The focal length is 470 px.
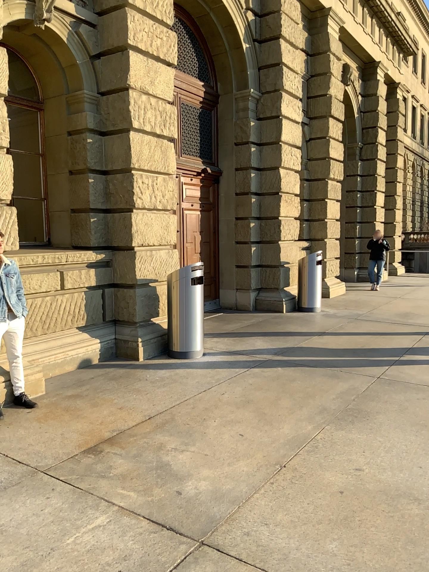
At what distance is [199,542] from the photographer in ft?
8.38

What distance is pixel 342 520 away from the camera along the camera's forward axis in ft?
9.06

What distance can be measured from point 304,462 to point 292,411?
3.04 ft

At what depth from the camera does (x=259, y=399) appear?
182 inches

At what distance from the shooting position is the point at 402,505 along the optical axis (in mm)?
2910

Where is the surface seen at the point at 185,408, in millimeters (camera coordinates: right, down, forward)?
(-266, 1219, 4477)

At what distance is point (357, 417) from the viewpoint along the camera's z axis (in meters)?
4.12

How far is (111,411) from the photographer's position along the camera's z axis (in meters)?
4.44

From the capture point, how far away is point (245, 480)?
3.18 m

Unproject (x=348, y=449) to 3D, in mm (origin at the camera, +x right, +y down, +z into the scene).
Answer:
(1021, 1281, 3586)

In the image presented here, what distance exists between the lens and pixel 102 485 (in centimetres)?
313

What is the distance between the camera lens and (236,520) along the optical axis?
275 cm

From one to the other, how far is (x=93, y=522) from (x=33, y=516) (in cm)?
39

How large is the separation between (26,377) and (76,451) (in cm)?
149

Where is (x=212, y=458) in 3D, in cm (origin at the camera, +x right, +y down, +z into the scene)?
(-1, 131, 349)
